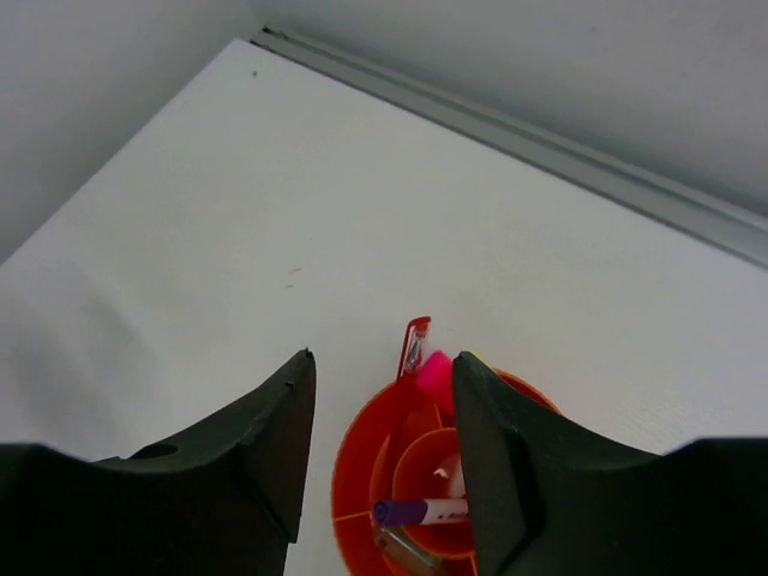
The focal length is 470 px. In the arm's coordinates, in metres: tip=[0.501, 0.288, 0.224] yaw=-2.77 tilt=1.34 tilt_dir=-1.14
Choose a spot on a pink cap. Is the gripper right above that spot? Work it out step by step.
Pink cap: at (433, 378)
Spot straight below the gripper: (443, 434)
Gap right in the image ≈ -0.006 m
Gap up in the image ≈ 0.036 m
Image right, in the arm's axes = (cos(yaw), sin(yaw)) = (cos(-2.77), sin(-2.77)) = (-0.932, -0.363)
Image up, in the arm's axes = (-sin(yaw), cos(yaw)) = (0.363, -0.932)
Move = gap right × image right + gap up × image up = -0.006 × (-0.932, -0.363) + 0.036 × (0.363, -0.932) = (0.019, -0.031) m
New position = tip + move = (0.501, 0.288) + (0.019, -0.031) = (0.520, 0.257) m
Distance to move = √(0.019² + (-0.031)²) = 0.036 m
Lined up (within 0.02 m)? 0.036 ≥ 0.02, so no
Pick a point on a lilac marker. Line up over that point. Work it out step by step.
Lilac marker: at (447, 510)
Spot straight below the gripper: (443, 434)
Gap right in the image ≈ -0.004 m
Gap up in the image ≈ -0.037 m
Image right, in the arm's axes = (cos(yaw), sin(yaw)) = (cos(-2.77), sin(-2.77)) = (-0.932, -0.363)
Image up, in the arm's axes = (-sin(yaw), cos(yaw)) = (0.363, -0.932)
Move = gap right × image right + gap up × image up = -0.004 × (-0.932, -0.363) + (-0.037) × (0.363, -0.932) = (-0.010, 0.036) m
New position = tip + move = (0.501, 0.288) + (-0.010, 0.036) = (0.491, 0.324) m
Distance to move = √((-0.010)² + 0.036²) = 0.037 m
Already lined up (within 0.02 m)? 0.037 ≥ 0.02, so no
